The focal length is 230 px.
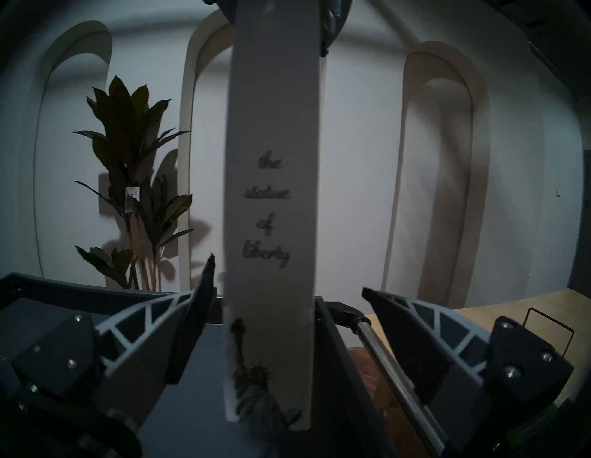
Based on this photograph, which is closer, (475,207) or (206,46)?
(206,46)

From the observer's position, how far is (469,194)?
162.4 cm

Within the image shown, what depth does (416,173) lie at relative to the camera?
1576 mm

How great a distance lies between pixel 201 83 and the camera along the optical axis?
4.286 feet

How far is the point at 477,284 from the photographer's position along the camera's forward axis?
62.29 inches

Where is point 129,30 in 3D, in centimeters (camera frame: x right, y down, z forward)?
(-98.1, -119.0, 100.5)

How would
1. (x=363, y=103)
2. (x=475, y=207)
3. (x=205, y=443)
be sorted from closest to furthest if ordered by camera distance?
1. (x=205, y=443)
2. (x=363, y=103)
3. (x=475, y=207)

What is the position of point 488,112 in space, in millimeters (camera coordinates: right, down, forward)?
(1469, -868, 1381)

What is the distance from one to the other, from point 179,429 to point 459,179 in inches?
83.22

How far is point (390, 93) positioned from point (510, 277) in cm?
183.5

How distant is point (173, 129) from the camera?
1.16 metres

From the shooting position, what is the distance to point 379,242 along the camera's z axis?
142.4cm

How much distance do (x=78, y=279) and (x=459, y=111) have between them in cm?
318.9

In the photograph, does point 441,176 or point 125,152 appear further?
point 441,176

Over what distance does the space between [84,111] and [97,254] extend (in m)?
1.00

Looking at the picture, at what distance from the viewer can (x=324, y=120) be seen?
1253mm

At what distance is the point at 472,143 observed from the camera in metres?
1.57

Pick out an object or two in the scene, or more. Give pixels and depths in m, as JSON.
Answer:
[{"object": "cart tray", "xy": [95, 290], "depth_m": 0.346}]
